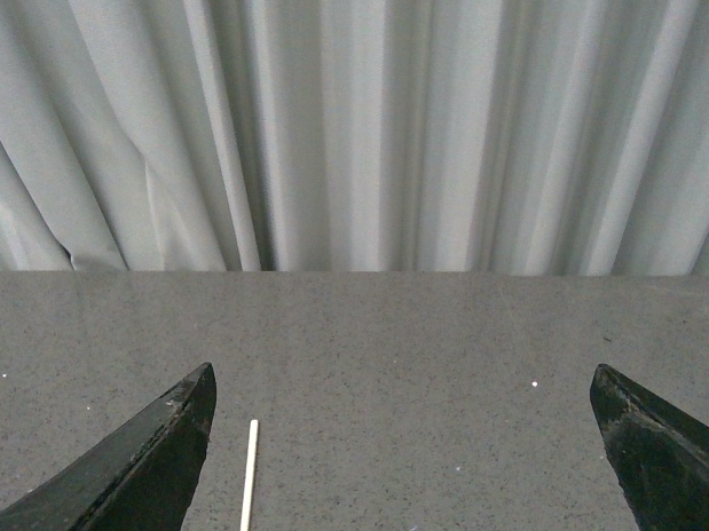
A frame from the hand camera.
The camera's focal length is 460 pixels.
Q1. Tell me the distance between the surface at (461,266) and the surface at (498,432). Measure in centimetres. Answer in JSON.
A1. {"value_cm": 32}

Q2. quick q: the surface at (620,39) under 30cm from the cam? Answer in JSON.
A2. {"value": false}

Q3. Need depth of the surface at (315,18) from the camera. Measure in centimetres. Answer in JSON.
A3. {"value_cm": 57}

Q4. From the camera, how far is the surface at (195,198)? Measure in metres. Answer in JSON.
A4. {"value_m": 0.66}

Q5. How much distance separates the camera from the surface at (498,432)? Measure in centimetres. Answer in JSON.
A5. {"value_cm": 43}

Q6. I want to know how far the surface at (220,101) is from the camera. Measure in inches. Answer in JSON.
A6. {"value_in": 23}

